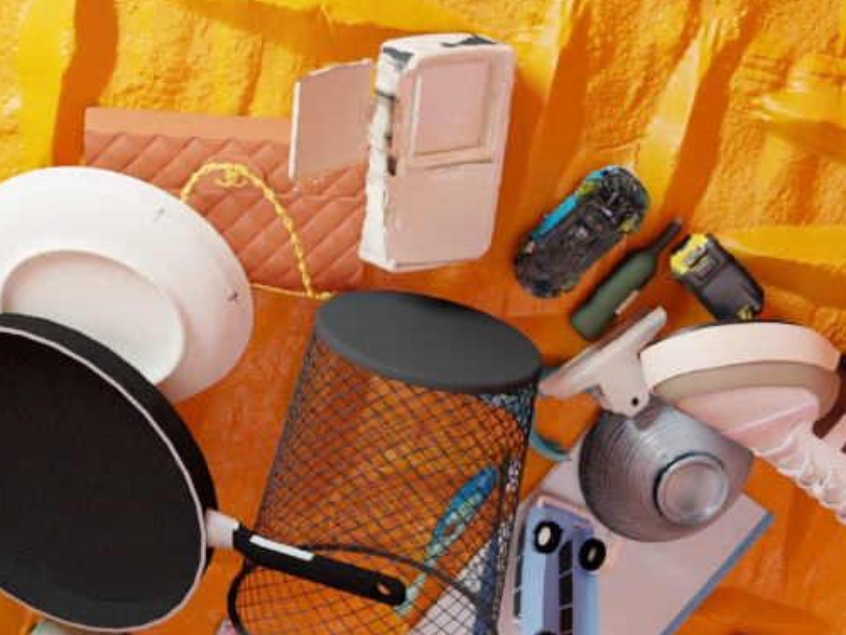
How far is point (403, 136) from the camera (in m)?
0.915
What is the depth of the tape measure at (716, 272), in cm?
105.8
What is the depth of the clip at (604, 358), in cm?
108.6
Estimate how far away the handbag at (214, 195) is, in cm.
96.5
